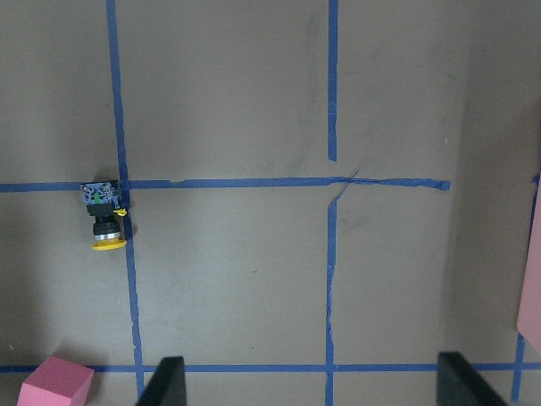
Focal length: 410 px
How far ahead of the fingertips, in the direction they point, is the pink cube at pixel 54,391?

Approx. 289mm

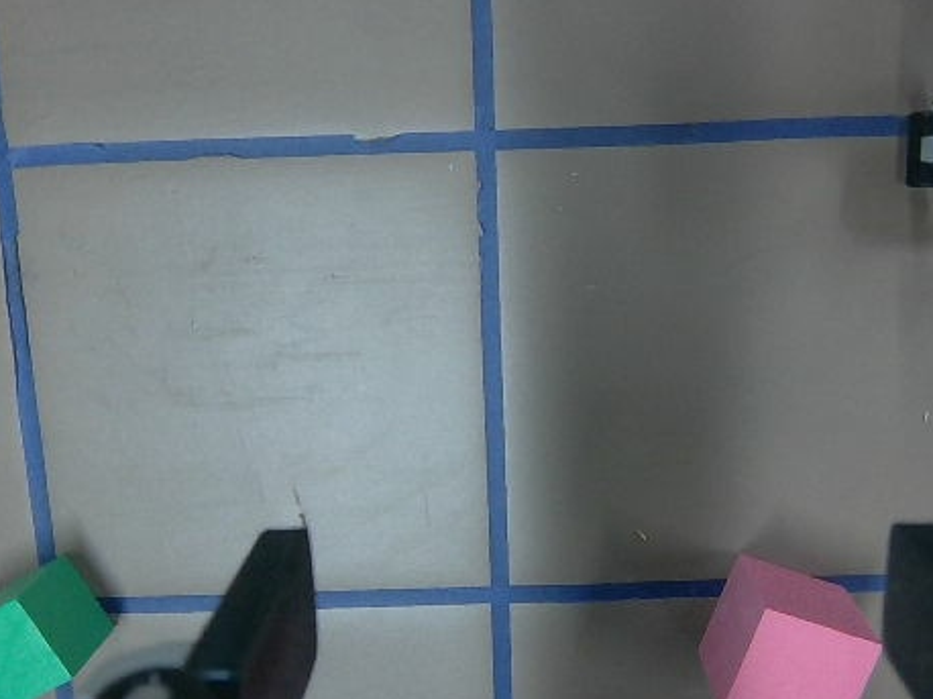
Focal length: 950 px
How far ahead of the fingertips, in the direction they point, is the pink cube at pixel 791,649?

Approx. 251mm

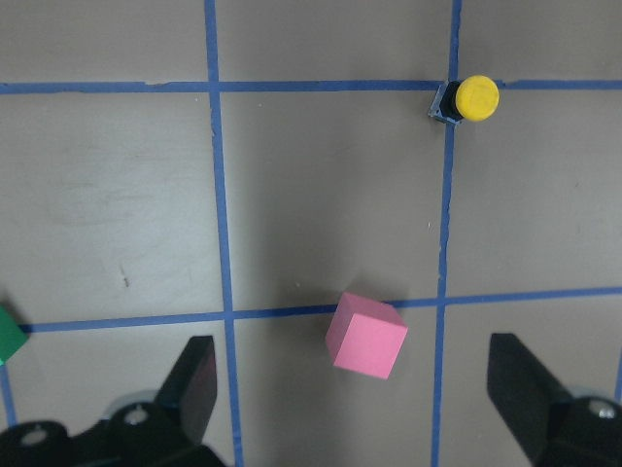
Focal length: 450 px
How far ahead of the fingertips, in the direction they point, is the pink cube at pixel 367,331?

Approx. 266mm

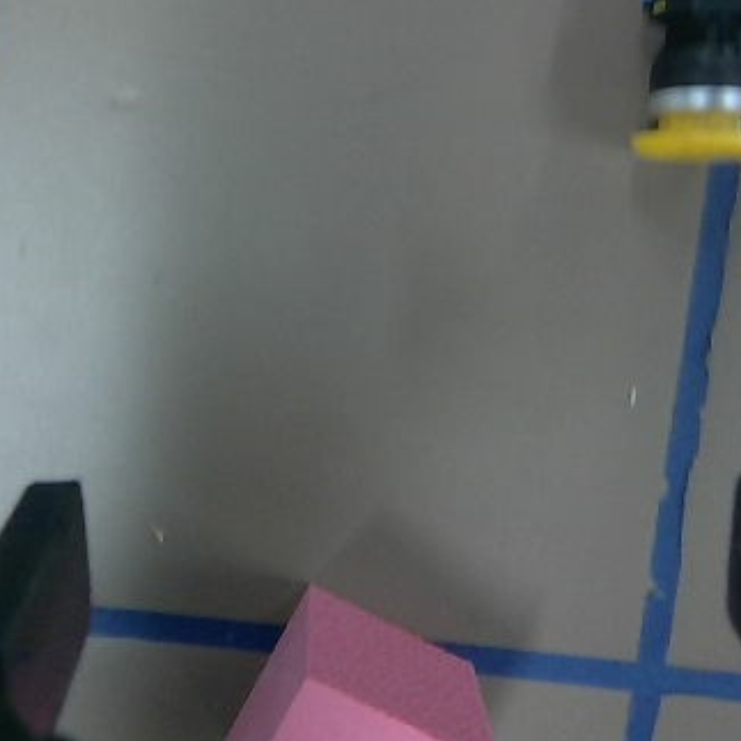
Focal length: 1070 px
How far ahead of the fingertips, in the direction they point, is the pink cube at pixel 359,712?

Approx. 101mm

